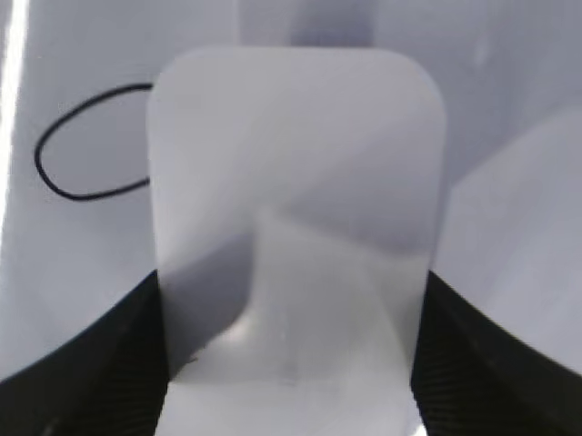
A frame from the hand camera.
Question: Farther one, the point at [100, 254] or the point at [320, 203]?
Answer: The point at [100, 254].

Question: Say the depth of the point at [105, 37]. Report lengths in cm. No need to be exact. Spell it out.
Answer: Fifteen centimetres.

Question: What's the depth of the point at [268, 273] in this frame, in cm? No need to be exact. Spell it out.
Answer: Ten centimetres.

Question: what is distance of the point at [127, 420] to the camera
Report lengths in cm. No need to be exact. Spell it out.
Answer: Eight centimetres.

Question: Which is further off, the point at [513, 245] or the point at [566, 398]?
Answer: The point at [513, 245].

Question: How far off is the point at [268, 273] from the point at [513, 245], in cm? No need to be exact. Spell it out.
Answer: Eleven centimetres.

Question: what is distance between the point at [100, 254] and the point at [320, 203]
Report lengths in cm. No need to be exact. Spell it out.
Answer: Thirteen centimetres.

